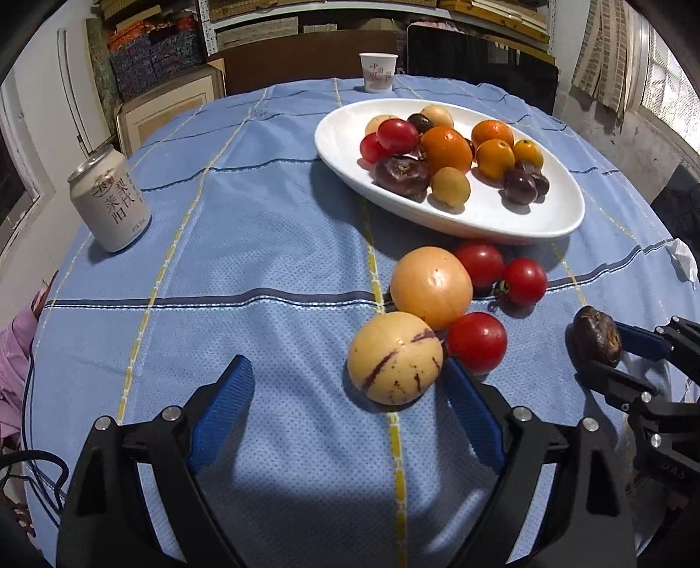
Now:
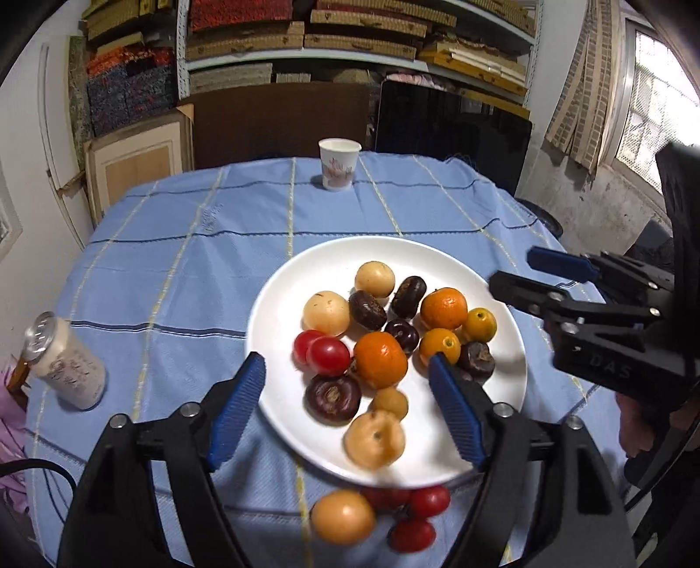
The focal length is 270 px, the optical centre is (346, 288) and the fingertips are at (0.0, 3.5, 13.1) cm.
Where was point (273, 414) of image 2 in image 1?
[348, 180]
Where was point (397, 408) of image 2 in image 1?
[460, 186]
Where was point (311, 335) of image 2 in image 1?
[377, 129]
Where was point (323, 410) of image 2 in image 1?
[394, 178]
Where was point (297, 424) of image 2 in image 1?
[372, 188]
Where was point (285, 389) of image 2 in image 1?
[354, 174]
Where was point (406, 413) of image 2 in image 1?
[468, 197]
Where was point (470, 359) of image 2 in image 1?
[525, 170]
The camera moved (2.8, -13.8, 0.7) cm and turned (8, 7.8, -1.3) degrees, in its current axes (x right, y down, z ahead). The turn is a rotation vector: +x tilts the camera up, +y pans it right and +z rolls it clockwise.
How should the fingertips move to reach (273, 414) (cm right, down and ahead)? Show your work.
Same point in image 1: (348, 180)
Lens distortion: too large to triangulate
Depth by eye: about 16.3 cm
Right of the camera: about -4.9 cm
Down from the camera: about 8.5 cm
From the fingertips = (right, down, depth) - fingertips = (-4.9, 8.5, 16.3) - (0.0, 3.5, 13.1) = (-4.9, 5.0, 3.2) cm
Between the fingers? no
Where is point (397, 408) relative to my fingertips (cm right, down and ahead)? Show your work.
Same point in image 1: (460, 186)
Lens distortion: too large to triangulate
Depth by eye: about 17.8 cm
Right of the camera: about 3.7 cm
Down from the camera: about 8.7 cm
From the fingertips = (right, down, depth) - fingertips = (3.7, 8.7, 17.8) - (0.0, 3.5, 13.1) = (3.7, 5.2, 4.7) cm
Between the fingers? no
